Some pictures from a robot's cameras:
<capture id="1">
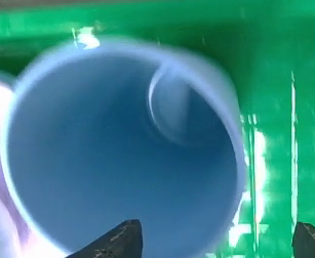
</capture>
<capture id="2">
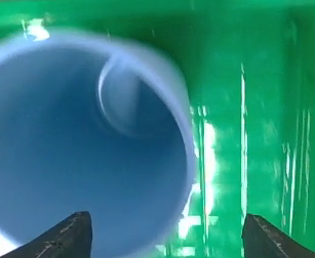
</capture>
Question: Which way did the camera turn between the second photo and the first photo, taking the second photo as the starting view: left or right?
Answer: Left

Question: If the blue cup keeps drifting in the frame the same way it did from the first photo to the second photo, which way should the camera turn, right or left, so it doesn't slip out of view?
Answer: Left

